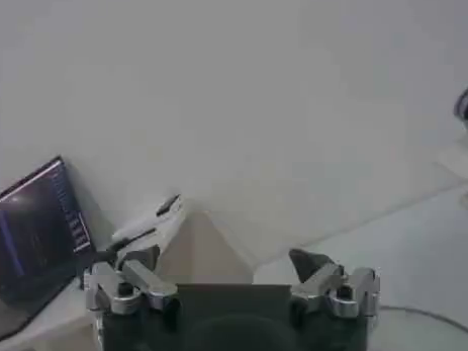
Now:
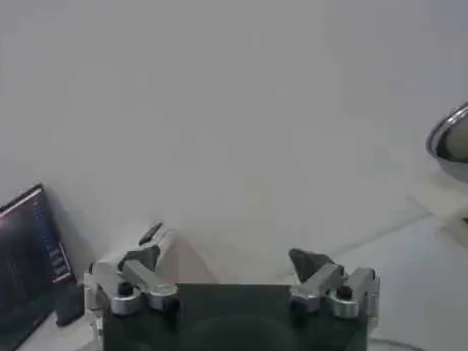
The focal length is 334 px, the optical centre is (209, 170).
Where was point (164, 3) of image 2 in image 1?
out of view
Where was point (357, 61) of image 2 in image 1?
[381, 29]
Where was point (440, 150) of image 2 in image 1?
out of view
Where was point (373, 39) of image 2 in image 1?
[399, 6]
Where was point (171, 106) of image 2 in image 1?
[188, 78]
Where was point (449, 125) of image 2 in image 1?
out of view
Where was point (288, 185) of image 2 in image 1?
[306, 158]
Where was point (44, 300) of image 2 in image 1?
[65, 268]
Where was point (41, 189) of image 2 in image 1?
[61, 161]
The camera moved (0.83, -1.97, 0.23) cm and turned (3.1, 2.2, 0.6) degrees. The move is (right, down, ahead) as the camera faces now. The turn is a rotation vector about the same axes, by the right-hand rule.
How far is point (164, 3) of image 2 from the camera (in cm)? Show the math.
Match in image 1: out of view, so can't triangulate
Depth ~ 63.6 cm
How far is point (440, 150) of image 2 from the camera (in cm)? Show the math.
Match in image 1: out of view, so can't triangulate
Depth ~ 36.6 cm
